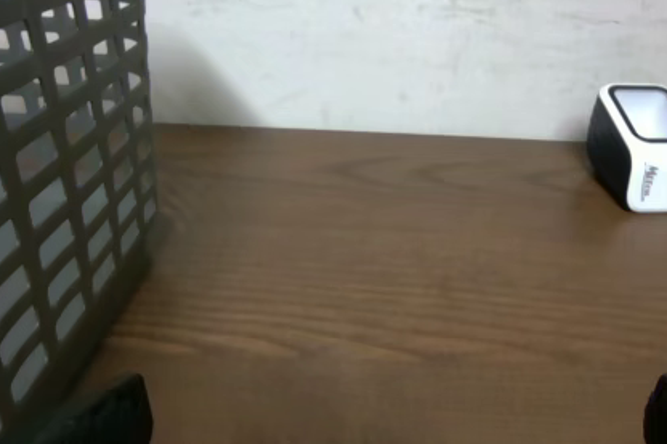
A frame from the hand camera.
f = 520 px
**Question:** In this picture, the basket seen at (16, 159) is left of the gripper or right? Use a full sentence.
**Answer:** Aligning the TCP with the basket seen at (16, 159) requires a shift to the left.

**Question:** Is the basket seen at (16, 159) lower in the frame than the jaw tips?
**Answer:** No.

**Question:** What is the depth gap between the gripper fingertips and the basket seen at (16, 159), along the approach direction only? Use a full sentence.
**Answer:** In the gripper's forward direction, the gap from the tips to the basket seen at (16, 159) measures 121 millimetres.

